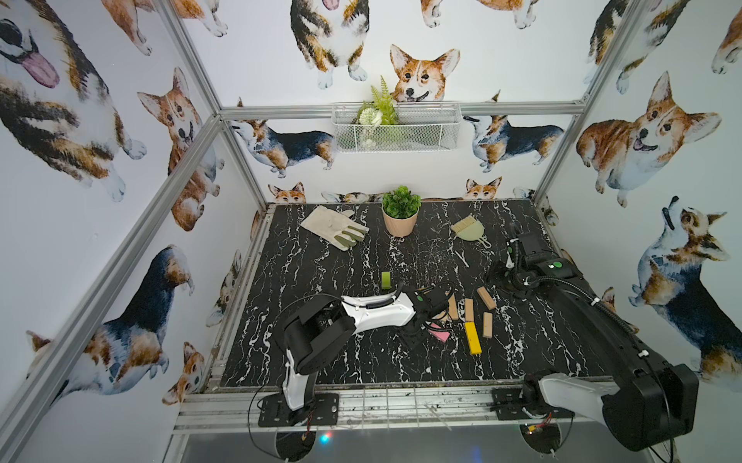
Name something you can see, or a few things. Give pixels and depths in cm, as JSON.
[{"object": "small wooden block", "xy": [468, 303], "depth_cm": 93.5}, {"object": "potted green plant", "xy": [400, 208], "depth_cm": 103.6}, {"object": "long yellow block", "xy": [474, 345], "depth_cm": 85.2}, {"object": "lower right wooden block", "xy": [488, 317], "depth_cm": 90.8}, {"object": "small brush with dustpan", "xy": [469, 228], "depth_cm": 114.2}]
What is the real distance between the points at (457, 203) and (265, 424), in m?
1.007
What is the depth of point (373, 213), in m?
1.212
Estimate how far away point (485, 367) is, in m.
0.821
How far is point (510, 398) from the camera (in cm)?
76.2
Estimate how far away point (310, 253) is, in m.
1.081
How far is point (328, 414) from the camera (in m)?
0.746
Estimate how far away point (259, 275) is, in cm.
102.2
